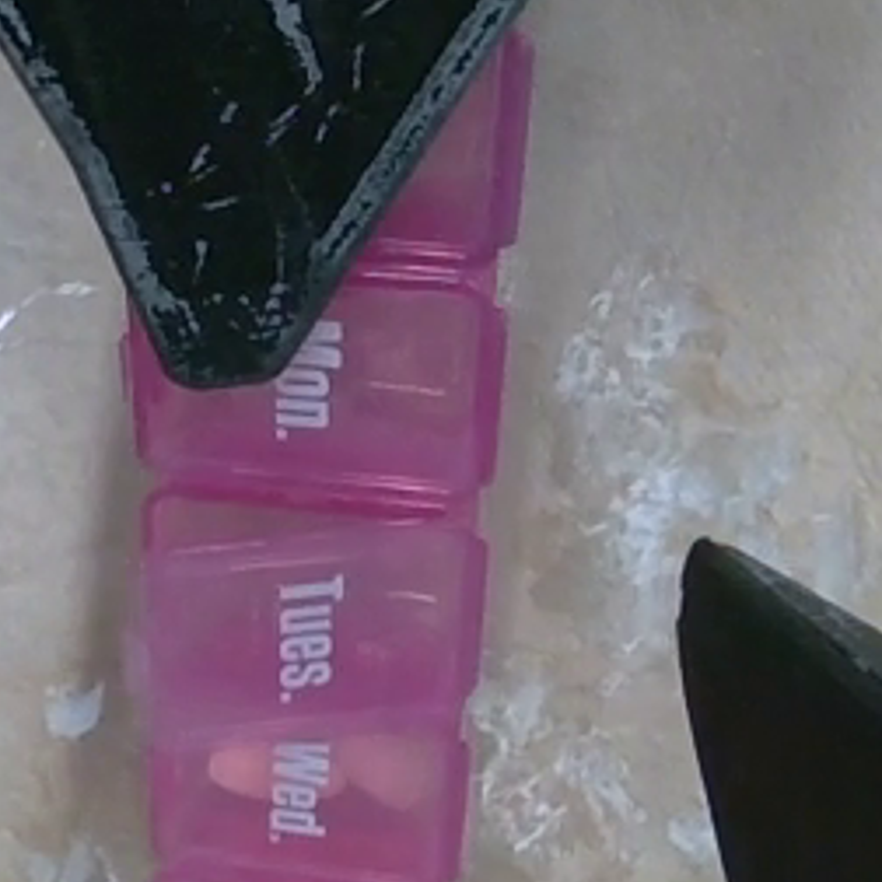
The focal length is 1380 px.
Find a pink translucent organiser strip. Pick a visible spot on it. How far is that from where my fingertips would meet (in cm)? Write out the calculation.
Where the fingertips would meet: at (315, 575), depth ~ 14.9 cm
Pink translucent organiser strip: at (313, 582), depth ~ 15.6 cm
Forward = object depth - fingertip depth = 15.6 - 14.9 = 0.7 cm
Right of the fingertips ~ 0.0 cm
Down from the fingertips ~ 0.2 cm
Straight-line distance = sqrt(forward**2 + right**2 + down**2) = sqrt(0.7**2 + 0.0**2 + 0.2**2) = 0.7 cm
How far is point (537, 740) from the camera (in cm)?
21.2
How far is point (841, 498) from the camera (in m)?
0.21
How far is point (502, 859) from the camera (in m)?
0.21
